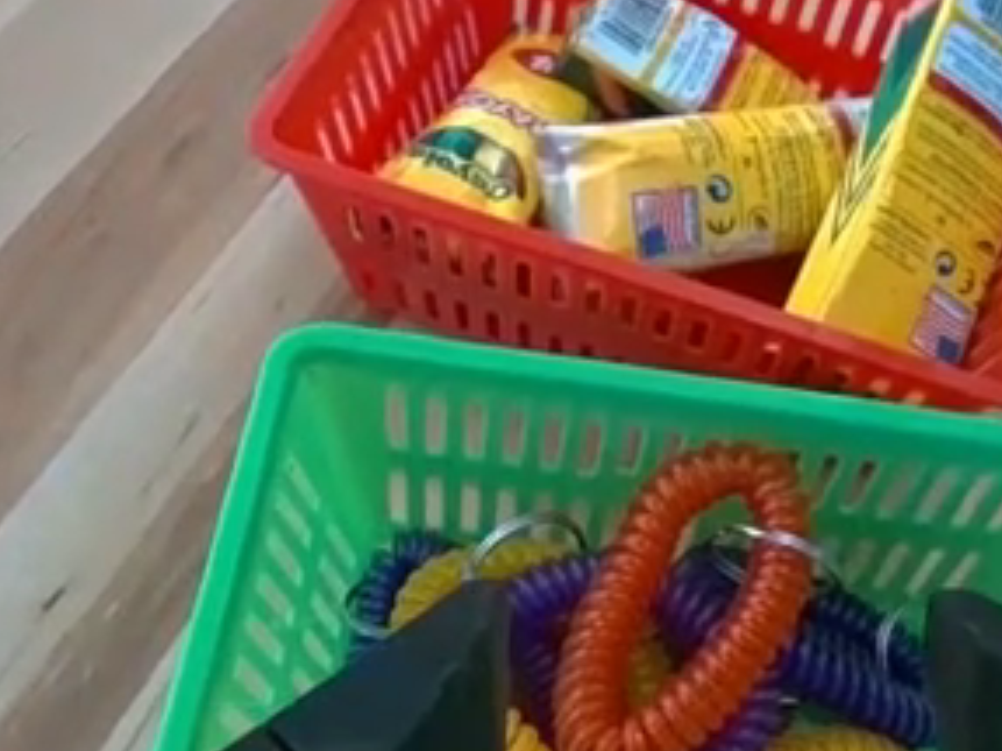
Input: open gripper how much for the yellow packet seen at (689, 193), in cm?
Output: About 3.0 centimeters.
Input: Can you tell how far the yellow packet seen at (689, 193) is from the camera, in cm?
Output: About 22.4 centimeters.
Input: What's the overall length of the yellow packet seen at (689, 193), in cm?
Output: About 6.2 centimeters.
